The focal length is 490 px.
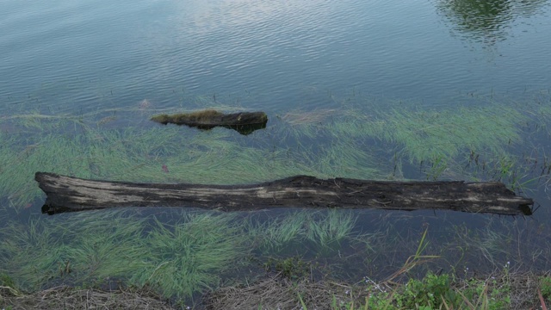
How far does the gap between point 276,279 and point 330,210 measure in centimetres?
150

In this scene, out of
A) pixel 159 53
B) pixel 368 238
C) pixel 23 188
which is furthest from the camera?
pixel 159 53

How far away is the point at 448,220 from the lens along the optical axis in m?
6.02

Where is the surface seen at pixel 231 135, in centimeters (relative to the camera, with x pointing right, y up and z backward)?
(-81, 35, -891)

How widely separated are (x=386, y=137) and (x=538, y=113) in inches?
112

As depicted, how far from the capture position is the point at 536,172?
6.97 meters

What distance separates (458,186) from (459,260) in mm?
1178

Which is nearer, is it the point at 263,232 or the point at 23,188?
the point at 263,232

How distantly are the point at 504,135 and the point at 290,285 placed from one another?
5.07m

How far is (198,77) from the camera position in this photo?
11.8 m

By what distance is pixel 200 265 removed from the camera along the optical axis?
5.52 meters

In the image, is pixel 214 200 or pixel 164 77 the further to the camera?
pixel 164 77

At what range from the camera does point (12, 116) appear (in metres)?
10.0

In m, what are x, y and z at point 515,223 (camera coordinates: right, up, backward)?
(2.91, -0.83, -5.91)

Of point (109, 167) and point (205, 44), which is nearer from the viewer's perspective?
point (109, 167)

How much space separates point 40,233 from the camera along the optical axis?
6332 mm

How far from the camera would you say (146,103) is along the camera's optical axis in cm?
1042

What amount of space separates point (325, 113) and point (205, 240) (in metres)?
4.38

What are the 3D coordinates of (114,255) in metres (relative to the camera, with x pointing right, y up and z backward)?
(-1.89, -1.18, -5.74)

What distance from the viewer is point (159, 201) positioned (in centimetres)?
654

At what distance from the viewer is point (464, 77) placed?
1057cm

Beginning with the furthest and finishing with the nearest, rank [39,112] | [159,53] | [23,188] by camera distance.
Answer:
[159,53], [39,112], [23,188]

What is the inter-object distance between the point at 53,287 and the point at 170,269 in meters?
1.21
